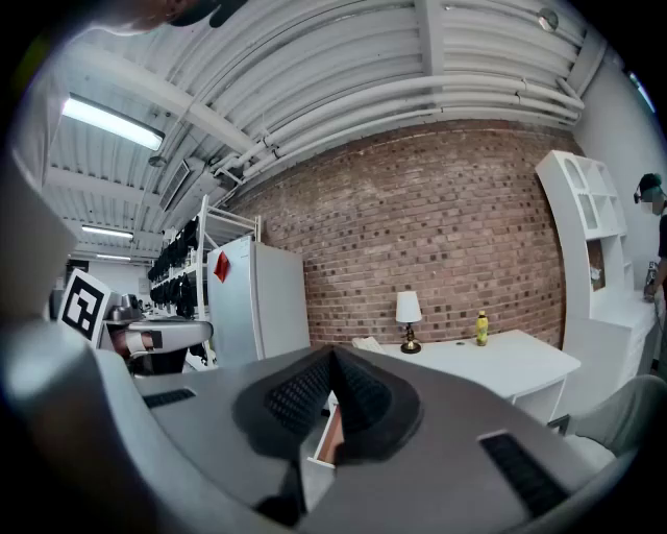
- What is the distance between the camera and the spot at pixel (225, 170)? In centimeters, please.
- ~139.3 centimeters
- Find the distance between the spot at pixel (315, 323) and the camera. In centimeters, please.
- ~125.1 centimeters
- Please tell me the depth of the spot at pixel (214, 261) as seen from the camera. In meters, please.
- ~0.899 meters
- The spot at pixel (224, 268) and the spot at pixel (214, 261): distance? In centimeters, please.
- ~18.1 centimeters
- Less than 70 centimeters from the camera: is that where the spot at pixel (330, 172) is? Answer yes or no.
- no
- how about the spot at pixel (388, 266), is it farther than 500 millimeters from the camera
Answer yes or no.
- yes
